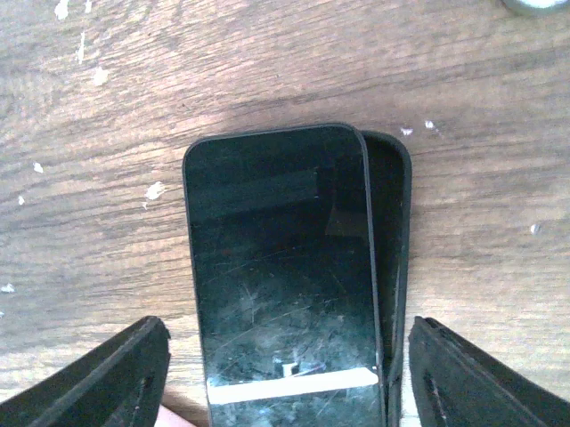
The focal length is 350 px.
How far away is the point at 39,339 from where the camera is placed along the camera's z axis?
19.7cm

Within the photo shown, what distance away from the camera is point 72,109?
0.596 feet

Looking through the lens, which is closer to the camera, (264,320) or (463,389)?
(463,389)

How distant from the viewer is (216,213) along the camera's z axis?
0.13 metres

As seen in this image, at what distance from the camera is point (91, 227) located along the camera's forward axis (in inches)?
7.16

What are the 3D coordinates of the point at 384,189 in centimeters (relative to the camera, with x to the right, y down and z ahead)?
(3.8, -0.9, 13.2)

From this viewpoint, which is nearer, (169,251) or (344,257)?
(344,257)

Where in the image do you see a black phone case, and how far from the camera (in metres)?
[392, 205], 0.131 metres

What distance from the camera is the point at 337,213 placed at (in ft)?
0.41

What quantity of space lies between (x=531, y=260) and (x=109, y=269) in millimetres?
189

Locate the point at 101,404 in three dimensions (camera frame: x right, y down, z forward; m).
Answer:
(-0.033, 0.035, 0.063)

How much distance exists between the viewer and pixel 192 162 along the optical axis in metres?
0.14

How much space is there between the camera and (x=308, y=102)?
14.5 cm

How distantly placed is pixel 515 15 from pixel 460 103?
3.4 centimetres

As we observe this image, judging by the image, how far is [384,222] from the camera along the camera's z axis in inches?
5.17

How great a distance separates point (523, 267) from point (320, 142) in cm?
8.7

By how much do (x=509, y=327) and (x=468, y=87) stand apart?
0.297ft
